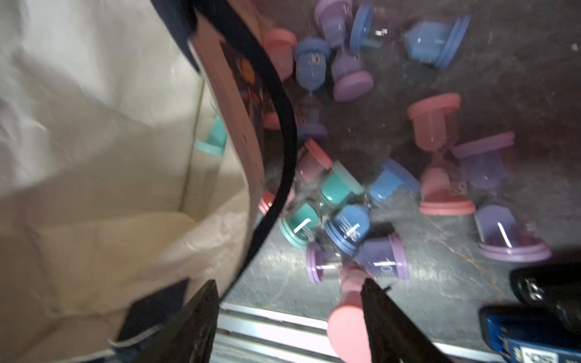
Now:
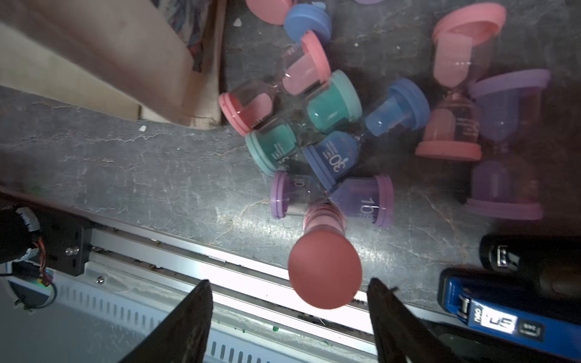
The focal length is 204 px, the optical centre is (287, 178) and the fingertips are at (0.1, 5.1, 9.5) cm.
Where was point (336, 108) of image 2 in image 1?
[341, 189]
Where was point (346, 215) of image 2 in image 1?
[371, 273]
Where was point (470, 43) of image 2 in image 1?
[438, 122]
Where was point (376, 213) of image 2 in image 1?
[395, 270]
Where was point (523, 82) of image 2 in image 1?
[492, 145]
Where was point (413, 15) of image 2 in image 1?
[389, 99]
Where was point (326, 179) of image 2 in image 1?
[347, 248]
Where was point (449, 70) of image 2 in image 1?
[427, 143]
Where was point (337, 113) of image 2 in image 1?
[343, 192]
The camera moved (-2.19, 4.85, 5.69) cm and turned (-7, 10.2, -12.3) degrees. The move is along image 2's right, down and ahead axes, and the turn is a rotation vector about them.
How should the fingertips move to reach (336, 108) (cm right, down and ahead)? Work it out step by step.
Match in image 1: (341, 189)
Lens distortion: small, but non-square pixels can throw off triangulation
Depth by eye ≈ 17.2 cm
Right of the camera ≈ 4.2 cm
Down from the camera ≈ -5.6 cm
From the fingertips = (right, down, depth) − fingertips = (4.2, -5.6, 17.2) − (0.1, 5.1, 9.5) = (4.1, -10.7, 7.7) cm
Would the fingertips close on that exact spot? no
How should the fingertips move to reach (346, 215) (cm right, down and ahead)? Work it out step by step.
Match in image 1: (371, 273)
Lens distortion: small, but non-square pixels can throw off triangulation
Depth by eye ≈ 18.0 cm
Right of the camera ≈ 5.2 cm
Down from the camera ≈ 3.0 cm
From the fingertips = (right, down, depth) − fingertips = (5.2, 3.0, 18.0) − (0.1, 5.1, 9.5) = (5.1, -2.1, 8.5) cm
Would the fingertips close on that exact spot? no
